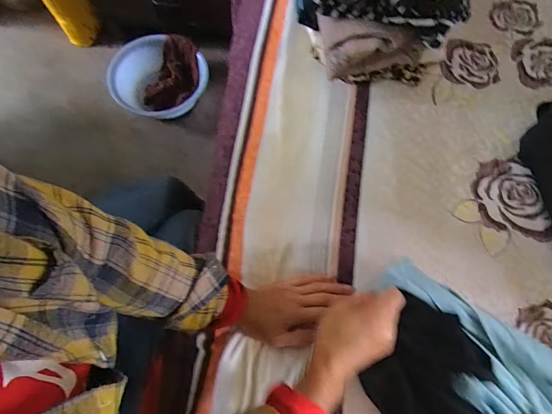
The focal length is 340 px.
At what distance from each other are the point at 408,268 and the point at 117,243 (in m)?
0.334

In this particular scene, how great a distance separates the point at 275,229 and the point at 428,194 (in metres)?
0.236

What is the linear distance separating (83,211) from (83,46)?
56.79 inches

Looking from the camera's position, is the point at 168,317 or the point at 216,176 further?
the point at 216,176

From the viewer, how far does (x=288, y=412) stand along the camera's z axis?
12.82 inches

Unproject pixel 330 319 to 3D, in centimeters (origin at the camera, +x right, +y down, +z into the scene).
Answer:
(5.8, 12.0, 36.7)

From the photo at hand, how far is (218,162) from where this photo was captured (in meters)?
0.616

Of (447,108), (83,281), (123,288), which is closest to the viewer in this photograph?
(83,281)

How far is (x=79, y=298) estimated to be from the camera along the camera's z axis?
0.303m

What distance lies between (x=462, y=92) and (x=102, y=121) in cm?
131.7

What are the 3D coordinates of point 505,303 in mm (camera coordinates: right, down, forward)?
(314, 132, 470)

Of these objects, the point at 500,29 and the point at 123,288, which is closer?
the point at 123,288

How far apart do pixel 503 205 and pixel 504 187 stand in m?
0.032

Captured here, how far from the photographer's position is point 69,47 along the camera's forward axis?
1.474 m

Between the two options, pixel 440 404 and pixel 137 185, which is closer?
pixel 440 404

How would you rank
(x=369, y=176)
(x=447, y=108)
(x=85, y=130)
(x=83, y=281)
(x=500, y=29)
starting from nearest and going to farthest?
(x=83, y=281) → (x=369, y=176) → (x=447, y=108) → (x=500, y=29) → (x=85, y=130)

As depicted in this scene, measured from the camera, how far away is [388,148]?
1.771ft

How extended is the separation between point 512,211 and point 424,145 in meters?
0.161

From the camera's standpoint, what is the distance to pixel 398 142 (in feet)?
1.784

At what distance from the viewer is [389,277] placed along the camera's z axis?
0.408 m

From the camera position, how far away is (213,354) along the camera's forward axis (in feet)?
1.593

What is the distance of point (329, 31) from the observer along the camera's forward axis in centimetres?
55.2

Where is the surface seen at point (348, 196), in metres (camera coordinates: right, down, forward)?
(0.110, -0.017, 0.523)
